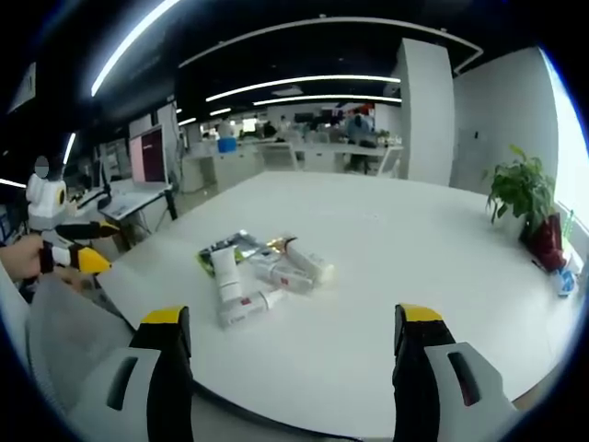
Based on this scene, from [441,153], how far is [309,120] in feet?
12.000

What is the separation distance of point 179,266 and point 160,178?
15.86 inches

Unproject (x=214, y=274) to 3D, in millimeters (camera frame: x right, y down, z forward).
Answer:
(-166, 115, 395)

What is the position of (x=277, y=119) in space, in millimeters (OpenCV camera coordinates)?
(-391, -2999, 5116)

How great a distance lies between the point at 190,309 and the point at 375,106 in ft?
19.586

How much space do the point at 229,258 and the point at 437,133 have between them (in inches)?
115.31

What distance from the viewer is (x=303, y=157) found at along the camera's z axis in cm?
245.9

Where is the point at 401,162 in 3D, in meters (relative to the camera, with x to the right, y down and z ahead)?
(1.692, -0.915, 2.543)

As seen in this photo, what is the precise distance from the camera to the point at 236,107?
15.835 feet

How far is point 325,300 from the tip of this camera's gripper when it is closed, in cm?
21.7

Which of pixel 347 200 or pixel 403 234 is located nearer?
pixel 403 234

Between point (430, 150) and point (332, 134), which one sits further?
point (332, 134)

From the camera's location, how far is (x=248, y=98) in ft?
15.646

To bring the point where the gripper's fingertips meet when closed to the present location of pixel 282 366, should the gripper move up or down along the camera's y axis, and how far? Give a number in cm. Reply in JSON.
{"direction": "down", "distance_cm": 14.2}

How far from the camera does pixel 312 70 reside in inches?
140.41

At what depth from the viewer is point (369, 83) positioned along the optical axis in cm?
403.7

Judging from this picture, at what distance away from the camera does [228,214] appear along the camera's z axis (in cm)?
69.6

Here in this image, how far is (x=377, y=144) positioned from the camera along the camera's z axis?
286.2 centimetres

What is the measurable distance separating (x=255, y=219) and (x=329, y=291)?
0.376 meters

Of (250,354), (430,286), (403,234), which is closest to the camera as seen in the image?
(250,354)

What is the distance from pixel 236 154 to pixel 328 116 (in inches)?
123.97

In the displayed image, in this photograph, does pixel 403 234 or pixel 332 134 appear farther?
pixel 332 134

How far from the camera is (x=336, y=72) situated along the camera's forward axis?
361.1 centimetres

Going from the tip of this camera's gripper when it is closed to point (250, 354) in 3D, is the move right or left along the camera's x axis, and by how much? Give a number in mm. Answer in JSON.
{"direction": "left", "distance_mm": 70}

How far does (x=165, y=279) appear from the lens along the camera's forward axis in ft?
1.240

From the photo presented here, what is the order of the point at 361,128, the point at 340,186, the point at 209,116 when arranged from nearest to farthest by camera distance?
1. the point at 340,186
2. the point at 361,128
3. the point at 209,116

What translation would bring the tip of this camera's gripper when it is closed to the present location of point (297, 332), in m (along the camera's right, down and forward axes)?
(-0.001, 0.114, 0.139)
